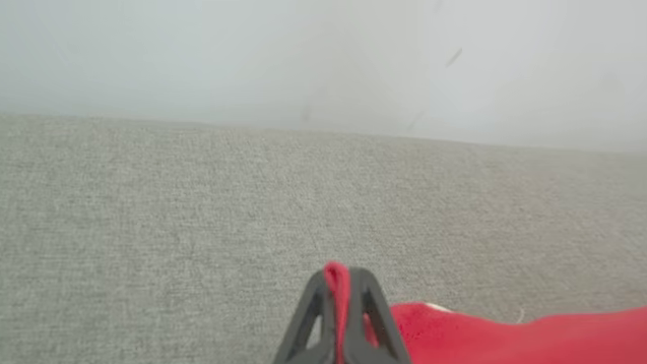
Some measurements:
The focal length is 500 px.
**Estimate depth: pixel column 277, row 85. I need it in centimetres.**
approximately 40.2 centimetres

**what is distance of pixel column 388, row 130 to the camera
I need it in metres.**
approximately 0.454 metres

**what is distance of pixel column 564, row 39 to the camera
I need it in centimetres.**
approximately 44.8 centimetres

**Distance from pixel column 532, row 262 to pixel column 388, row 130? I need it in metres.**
approximately 0.250 metres

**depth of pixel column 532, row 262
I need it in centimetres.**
approximately 22.1 centimetres

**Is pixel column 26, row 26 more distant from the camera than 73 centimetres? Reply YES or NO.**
NO

